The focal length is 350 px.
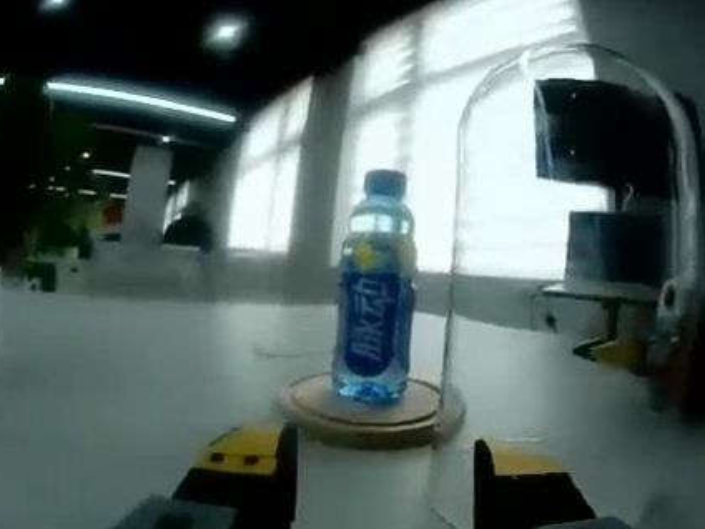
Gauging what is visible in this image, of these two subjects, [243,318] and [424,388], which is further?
[243,318]

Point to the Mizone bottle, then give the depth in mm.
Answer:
(374, 310), 297 mm

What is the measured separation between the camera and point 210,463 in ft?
0.269

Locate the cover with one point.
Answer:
(572, 260)

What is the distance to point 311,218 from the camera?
271.3cm

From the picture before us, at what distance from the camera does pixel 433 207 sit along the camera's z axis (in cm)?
181.2

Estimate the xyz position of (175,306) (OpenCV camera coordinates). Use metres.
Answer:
(-0.505, 0.113, 0.904)

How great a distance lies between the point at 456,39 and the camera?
1811mm

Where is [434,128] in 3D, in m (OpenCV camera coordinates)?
(0.453, -0.781, 1.872)

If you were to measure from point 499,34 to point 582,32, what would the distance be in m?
0.534

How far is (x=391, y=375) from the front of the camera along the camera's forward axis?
300 millimetres

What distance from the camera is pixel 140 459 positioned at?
178 mm

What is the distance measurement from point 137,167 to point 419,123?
4.385m

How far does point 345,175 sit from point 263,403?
227.8 centimetres

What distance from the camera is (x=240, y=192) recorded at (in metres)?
4.031

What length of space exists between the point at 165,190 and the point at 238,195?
1.639m

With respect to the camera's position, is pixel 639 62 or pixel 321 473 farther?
pixel 639 62

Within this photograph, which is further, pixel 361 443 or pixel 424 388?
pixel 424 388

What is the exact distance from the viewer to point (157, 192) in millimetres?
4621
